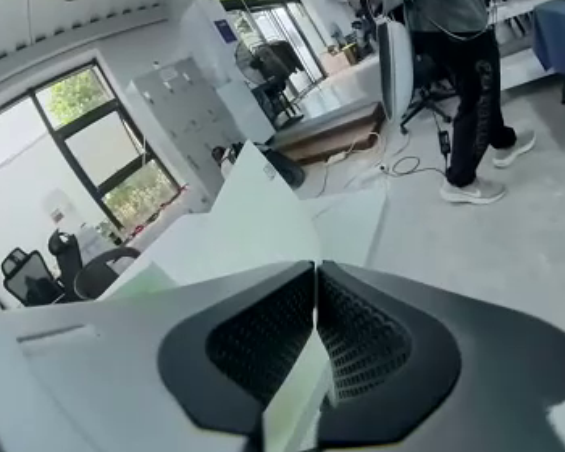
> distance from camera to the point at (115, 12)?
about 2.06 meters
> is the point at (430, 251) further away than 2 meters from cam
no
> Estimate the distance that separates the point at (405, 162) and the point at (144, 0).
about 3.77 meters
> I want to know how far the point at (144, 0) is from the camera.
about 2.18 meters
